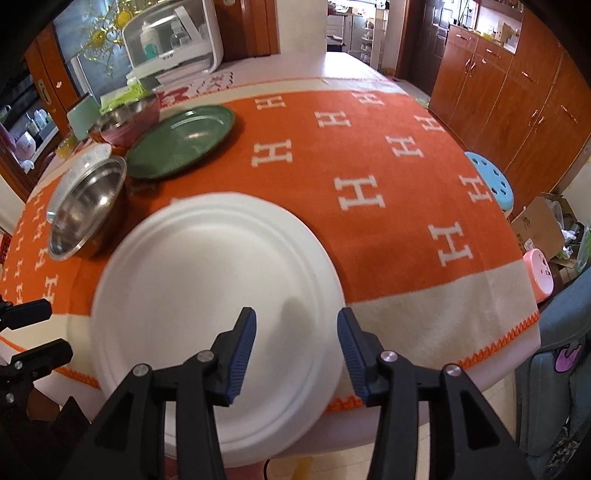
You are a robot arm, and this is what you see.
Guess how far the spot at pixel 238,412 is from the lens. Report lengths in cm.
12.3 cm
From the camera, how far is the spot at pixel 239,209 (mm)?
187 mm
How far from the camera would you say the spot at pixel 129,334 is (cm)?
15.1 cm
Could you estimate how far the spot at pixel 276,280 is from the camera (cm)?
16.7 cm
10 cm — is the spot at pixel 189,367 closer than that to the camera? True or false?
true
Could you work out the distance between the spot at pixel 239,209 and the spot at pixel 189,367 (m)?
0.144 m
